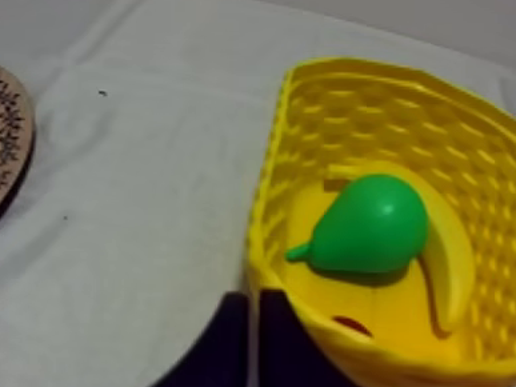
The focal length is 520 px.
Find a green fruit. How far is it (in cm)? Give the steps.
Pixel: (370, 232)
Edges: (336, 271), (411, 187)
Apparent span = √((411 − 336)² + (271 − 187)²) = 113 px
True span ≈ 7.3 cm
Depth = focal length × true span ÷ apparent span = 520 × 7.3 ÷ 113 = 33.6 cm
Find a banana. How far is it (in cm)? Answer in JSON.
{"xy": [448, 258], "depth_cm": 32.9}
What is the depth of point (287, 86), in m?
0.296
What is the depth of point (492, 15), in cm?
60.8
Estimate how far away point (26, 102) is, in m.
0.404
